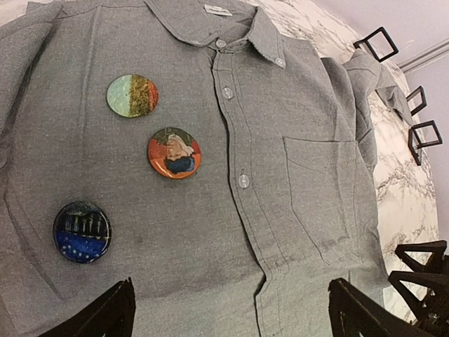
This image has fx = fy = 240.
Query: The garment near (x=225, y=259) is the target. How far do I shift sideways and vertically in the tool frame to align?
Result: It's 4 mm left and 56 mm down in the gripper's frame.
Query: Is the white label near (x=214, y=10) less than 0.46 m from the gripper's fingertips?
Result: Yes.
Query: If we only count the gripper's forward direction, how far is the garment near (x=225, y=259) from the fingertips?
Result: 78 mm in the pointing direction.
